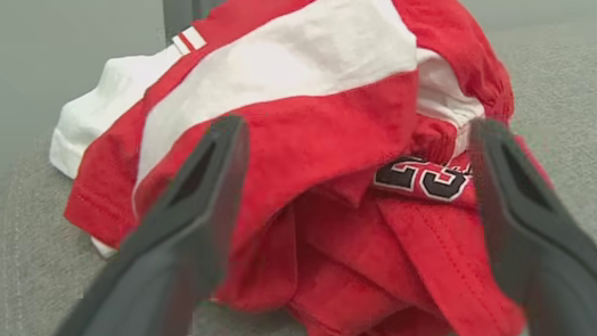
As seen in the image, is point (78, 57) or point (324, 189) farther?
point (78, 57)

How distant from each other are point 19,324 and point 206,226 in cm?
23.1

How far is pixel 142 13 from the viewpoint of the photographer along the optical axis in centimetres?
62.1

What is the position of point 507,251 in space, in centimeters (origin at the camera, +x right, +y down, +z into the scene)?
(3.2, 1.3, 8.5)

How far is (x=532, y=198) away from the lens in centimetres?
8.5

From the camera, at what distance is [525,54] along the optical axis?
435mm

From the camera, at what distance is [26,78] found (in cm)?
61.9

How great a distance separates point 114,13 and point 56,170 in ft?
1.055

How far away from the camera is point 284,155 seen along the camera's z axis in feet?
0.616

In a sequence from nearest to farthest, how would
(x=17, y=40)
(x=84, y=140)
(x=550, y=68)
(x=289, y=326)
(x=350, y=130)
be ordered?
(x=350, y=130) < (x=289, y=326) < (x=84, y=140) < (x=550, y=68) < (x=17, y=40)

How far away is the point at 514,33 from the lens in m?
0.471

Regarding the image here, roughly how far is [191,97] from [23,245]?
16.6cm

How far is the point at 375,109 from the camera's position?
196 millimetres

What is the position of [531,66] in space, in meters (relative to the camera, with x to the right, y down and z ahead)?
(0.183, -0.078, 0.419)

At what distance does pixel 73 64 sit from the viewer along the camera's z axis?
62.9 centimetres

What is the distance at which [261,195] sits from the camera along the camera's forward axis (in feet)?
0.600

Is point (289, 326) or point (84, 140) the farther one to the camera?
point (84, 140)

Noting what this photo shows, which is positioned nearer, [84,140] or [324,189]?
[324,189]

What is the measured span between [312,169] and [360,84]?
0.036 m

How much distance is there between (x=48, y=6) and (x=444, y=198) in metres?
0.518

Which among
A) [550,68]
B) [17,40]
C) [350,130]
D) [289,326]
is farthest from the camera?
[17,40]

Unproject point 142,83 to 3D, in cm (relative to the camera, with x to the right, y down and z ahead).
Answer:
(-8.8, -4.9, 32.2)
